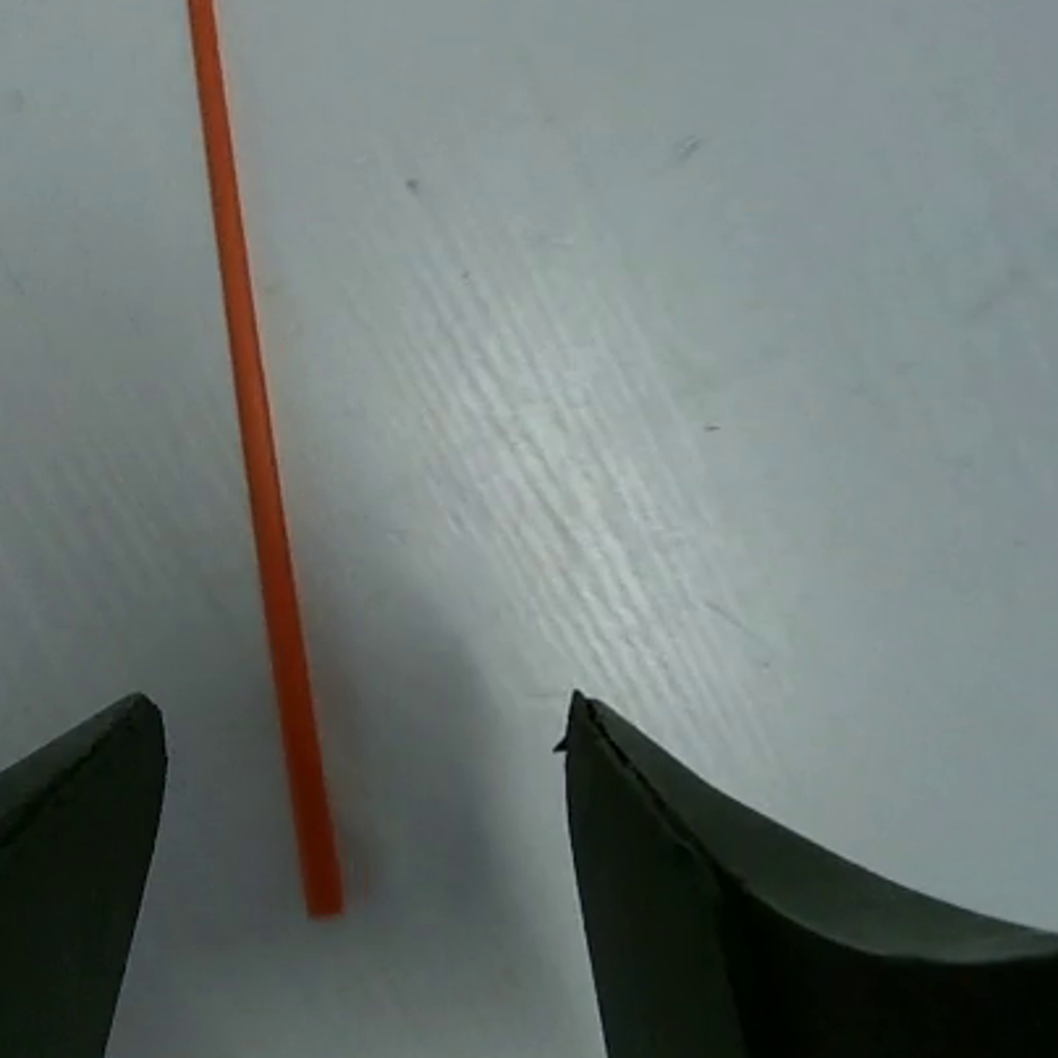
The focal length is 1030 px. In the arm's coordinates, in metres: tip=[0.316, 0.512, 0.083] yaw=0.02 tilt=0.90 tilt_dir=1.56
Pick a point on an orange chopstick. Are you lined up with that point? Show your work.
Orange chopstick: at (297, 721)
Spot straight below the gripper: (365, 694)
Offset right in the image: about -0.013 m
Offset up in the image: about -0.006 m
Image right, in the arm's axes = (cos(yaw), sin(yaw)) = (cos(0.02), sin(0.02)) = (1.000, 0.020)
Image up, in the arm's axes = (-sin(yaw), cos(yaw)) = (-0.020, 1.000)
Move = offset right * image right + offset up * image up = -0.013 * (1.000, 0.020) + (-0.006) * (-0.020, 1.000) = (-0.013, -0.006) m
New position = tip + move = (0.316, 0.512) + (-0.013, -0.006) = (0.303, 0.506) m
Length of the move = sqrt((-0.013)^2 + (-0.006)^2) = 0.014 m
Lined up (within 0.02 m)? 0.014 < 0.02, so yes
